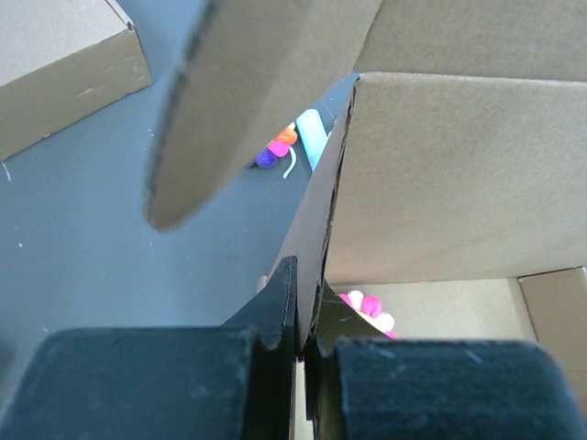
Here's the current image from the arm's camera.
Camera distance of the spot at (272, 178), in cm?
The camera is 32.6cm from the spot at (272, 178).

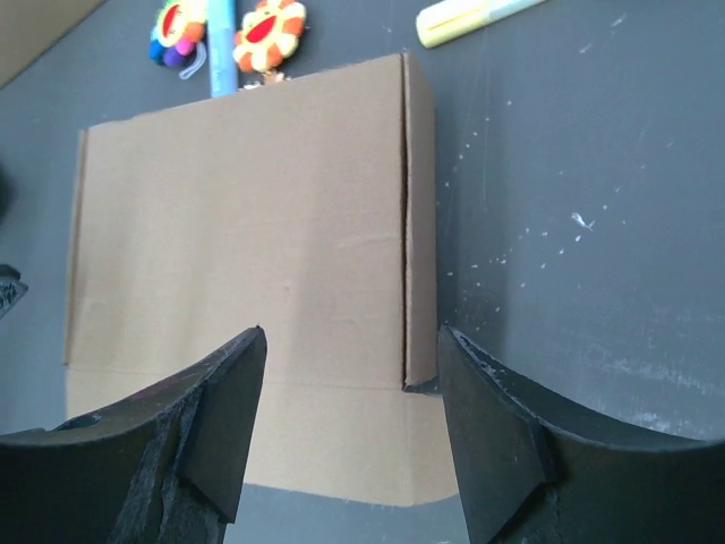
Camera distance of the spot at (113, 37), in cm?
The camera is 43.2cm from the spot at (113, 37).

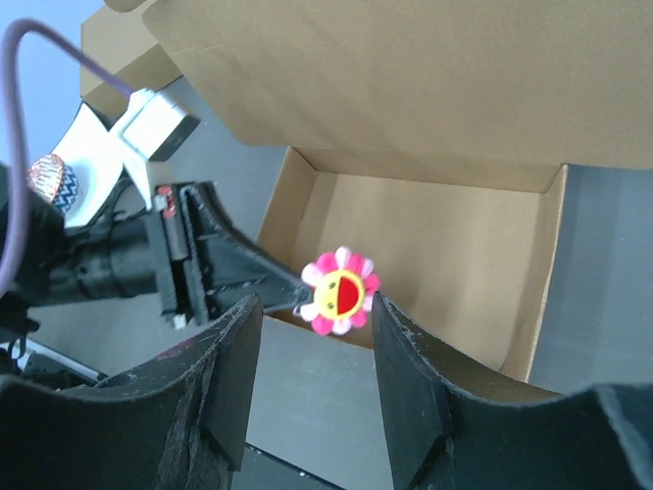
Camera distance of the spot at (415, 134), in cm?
The camera is 33.2cm from the spot at (415, 134).

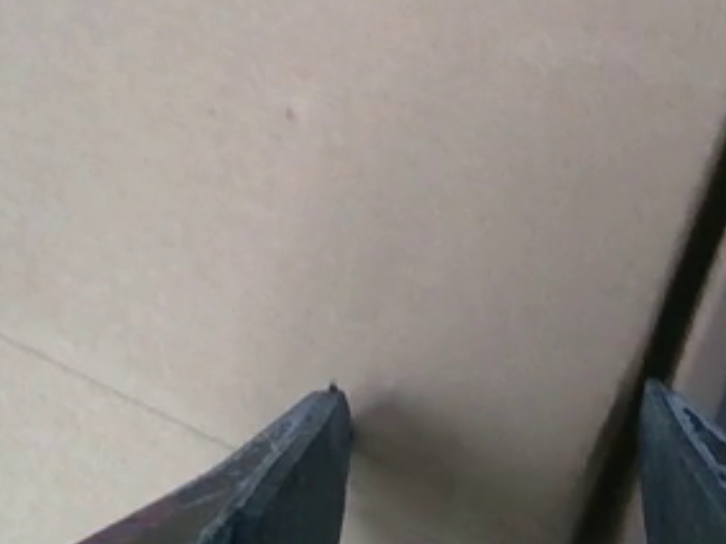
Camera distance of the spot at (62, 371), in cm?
The camera is 18.7cm from the spot at (62, 371).

